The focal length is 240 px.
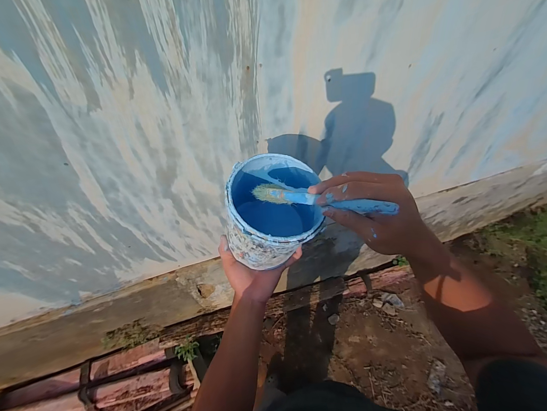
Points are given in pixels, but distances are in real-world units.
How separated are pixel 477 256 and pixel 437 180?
1071mm

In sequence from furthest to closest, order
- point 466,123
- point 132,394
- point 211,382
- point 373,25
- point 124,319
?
point 132,394 → point 124,319 → point 466,123 → point 373,25 → point 211,382

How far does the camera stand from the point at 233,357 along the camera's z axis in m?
0.402

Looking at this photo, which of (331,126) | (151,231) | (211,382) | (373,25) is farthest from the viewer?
(151,231)

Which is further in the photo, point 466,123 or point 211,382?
point 466,123

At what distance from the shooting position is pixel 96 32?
0.324m

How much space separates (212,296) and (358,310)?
91.0 centimetres

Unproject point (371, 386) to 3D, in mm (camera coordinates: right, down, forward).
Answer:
(516, 952, 1249)

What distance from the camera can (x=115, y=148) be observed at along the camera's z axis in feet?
1.491

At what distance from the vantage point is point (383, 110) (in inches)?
23.42

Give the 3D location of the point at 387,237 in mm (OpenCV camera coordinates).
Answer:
(126, 36, 263)

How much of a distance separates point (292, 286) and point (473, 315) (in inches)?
42.68

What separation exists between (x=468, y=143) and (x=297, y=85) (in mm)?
747

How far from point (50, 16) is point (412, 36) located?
0.588 m

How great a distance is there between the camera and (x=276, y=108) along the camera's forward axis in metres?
0.499

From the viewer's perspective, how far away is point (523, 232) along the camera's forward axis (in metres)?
1.651

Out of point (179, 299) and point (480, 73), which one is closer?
point (480, 73)

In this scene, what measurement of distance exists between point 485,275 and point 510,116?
48.15 inches

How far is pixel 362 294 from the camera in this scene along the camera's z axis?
150.5cm

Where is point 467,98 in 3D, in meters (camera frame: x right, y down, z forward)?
(0.527, -0.291, 0.644)

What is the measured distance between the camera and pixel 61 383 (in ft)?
3.901

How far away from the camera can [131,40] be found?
1.119 feet

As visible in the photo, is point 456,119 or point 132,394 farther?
point 132,394
